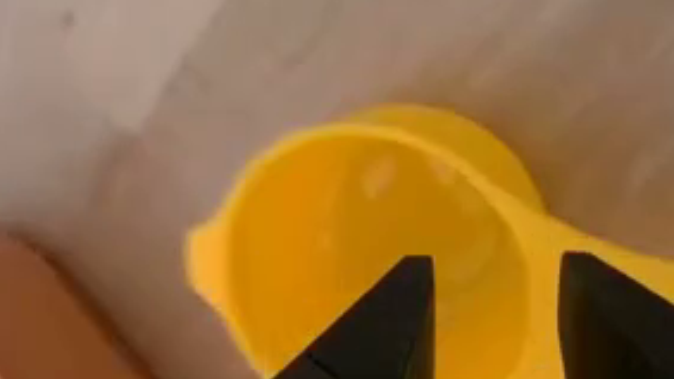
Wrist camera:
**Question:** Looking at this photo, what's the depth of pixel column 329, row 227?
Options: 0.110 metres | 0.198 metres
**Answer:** 0.198 metres

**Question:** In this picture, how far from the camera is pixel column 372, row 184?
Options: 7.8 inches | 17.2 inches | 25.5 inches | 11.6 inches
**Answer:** 7.8 inches

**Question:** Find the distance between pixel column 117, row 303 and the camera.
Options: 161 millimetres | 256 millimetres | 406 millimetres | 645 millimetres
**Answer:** 256 millimetres

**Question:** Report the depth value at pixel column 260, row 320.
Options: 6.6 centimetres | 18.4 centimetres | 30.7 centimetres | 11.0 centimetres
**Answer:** 18.4 centimetres

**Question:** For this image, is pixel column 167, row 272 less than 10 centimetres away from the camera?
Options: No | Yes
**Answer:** No

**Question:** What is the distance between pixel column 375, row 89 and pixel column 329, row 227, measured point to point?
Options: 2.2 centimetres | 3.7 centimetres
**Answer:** 3.7 centimetres

